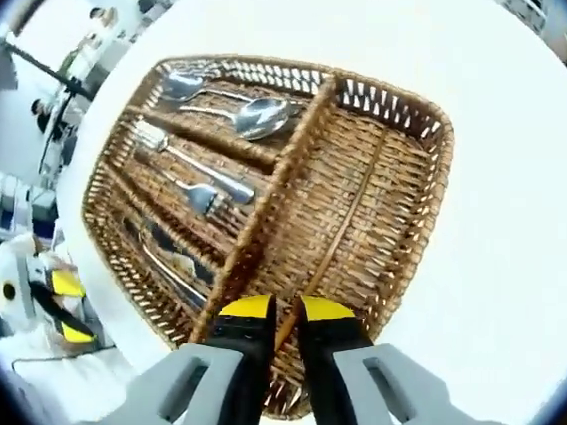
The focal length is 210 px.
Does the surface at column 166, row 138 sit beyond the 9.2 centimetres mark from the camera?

yes

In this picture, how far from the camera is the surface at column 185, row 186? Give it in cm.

18.9 centimetres

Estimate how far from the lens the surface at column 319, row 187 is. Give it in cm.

15.7 centimetres

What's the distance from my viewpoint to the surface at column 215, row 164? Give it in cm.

18.5 centimetres

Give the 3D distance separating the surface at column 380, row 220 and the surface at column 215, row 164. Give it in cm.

14.8 centimetres

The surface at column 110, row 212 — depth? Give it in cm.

22.3 centimetres

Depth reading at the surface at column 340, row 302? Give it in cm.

14.1 centimetres

